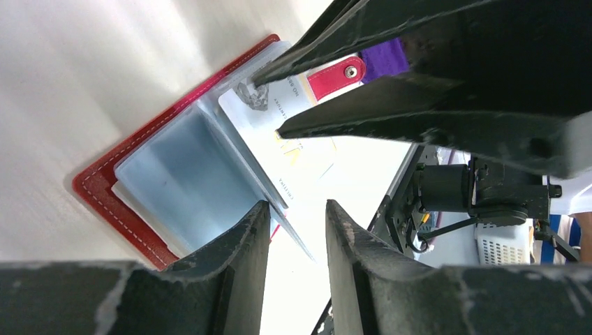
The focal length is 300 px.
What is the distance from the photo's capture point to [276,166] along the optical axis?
7.42 inches

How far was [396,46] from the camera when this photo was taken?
0.380 m

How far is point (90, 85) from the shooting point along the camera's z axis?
127 millimetres

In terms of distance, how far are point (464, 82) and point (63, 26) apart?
0.160 metres

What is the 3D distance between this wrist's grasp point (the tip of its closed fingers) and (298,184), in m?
0.054

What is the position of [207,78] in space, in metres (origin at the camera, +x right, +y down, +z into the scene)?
(-0.053, -0.051, 0.172)

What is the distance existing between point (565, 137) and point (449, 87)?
0.044 metres

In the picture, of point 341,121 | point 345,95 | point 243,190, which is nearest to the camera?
point 341,121

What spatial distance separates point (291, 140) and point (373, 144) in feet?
0.528

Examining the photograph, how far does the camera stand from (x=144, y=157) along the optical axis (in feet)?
0.437

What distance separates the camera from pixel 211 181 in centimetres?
15.9

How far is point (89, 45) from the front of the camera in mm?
127

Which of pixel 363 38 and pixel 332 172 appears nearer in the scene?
pixel 363 38

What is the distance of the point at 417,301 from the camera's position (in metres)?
0.041

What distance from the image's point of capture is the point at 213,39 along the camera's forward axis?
176 millimetres

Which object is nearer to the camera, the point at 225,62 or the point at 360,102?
the point at 360,102

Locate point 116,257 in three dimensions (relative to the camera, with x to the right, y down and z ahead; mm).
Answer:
(-81, 39, 132)

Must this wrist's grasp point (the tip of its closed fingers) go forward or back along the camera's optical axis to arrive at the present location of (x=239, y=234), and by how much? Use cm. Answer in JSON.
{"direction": "back", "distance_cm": 5.2}

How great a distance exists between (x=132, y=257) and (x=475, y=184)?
34.7cm

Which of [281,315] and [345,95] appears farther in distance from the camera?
[281,315]

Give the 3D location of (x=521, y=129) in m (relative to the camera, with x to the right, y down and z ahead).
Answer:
(0.065, -0.012, 0.089)

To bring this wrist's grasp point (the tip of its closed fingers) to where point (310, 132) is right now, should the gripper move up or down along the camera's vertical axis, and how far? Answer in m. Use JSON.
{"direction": "up", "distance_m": 0.036}

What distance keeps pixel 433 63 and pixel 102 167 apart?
14.8cm

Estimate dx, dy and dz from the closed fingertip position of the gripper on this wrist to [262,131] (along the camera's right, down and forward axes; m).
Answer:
(-0.021, -0.041, 0.030)

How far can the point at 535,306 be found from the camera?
3.0 centimetres

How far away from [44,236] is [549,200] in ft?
1.271

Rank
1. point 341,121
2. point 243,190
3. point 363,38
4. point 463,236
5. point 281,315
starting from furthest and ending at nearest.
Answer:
point 463,236 > point 281,315 > point 243,190 > point 341,121 > point 363,38
